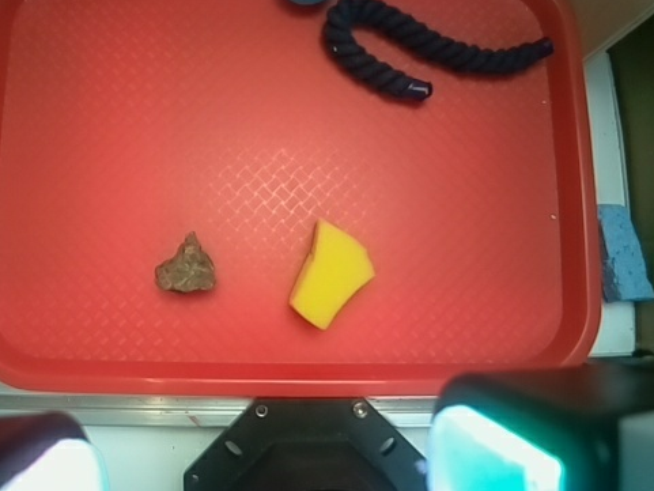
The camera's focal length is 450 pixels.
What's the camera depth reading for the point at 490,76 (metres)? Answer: 0.326
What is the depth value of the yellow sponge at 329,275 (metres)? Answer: 0.263
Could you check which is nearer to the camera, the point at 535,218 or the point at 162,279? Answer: point at 162,279
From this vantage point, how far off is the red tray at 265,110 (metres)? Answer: 0.304
